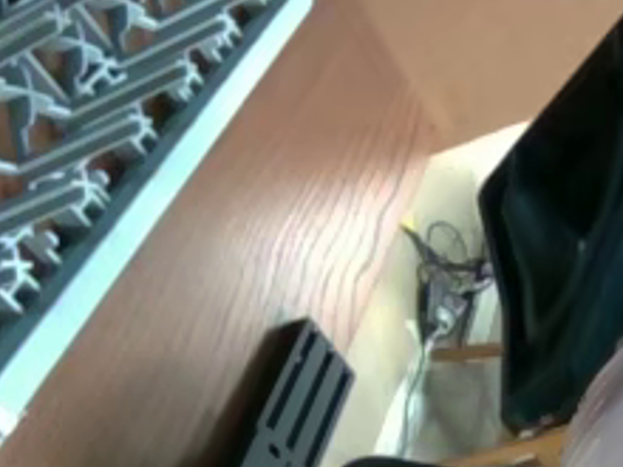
Which one is less deep in the scene, pixel (539, 236) or pixel (227, 372)? Answer in JSON.
=> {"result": "pixel (539, 236)"}
depth from camera for pixel (423, 256)
Use cm. Answer in JSON.
=> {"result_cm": 260.7}
Is pixel (253, 29) farther from the camera than pixel (69, 457)? Answer in JSON.
=> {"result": true}
Tell me the distance between the camera and pixel (26, 131). Use cm. Answer in JSON.
=> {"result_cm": 50.5}
